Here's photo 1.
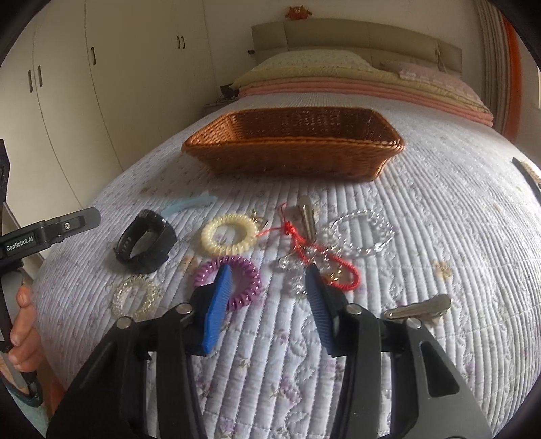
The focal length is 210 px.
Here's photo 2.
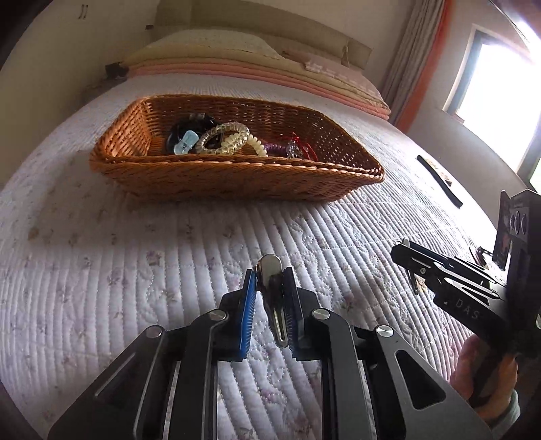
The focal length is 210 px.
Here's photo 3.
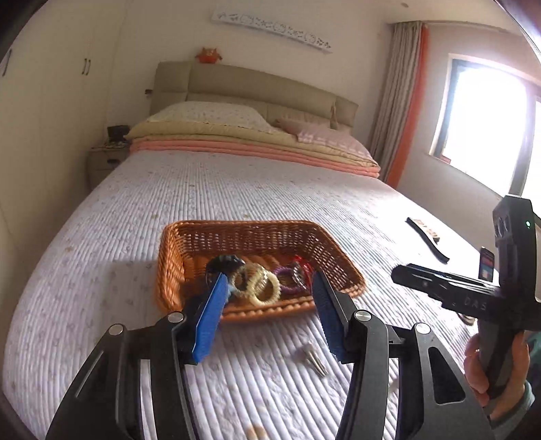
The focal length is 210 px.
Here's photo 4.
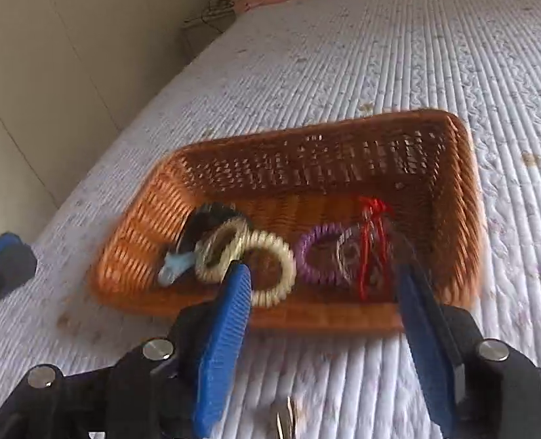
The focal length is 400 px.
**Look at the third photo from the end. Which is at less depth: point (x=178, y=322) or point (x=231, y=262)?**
Point (x=178, y=322)

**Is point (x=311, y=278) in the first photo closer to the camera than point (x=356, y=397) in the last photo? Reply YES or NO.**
YES

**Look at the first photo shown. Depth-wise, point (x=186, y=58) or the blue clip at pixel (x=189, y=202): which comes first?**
The blue clip at pixel (x=189, y=202)

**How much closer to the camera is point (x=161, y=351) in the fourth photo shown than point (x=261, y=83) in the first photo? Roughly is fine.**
0.95 m

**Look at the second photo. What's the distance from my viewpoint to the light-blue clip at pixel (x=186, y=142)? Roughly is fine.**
0.15 m

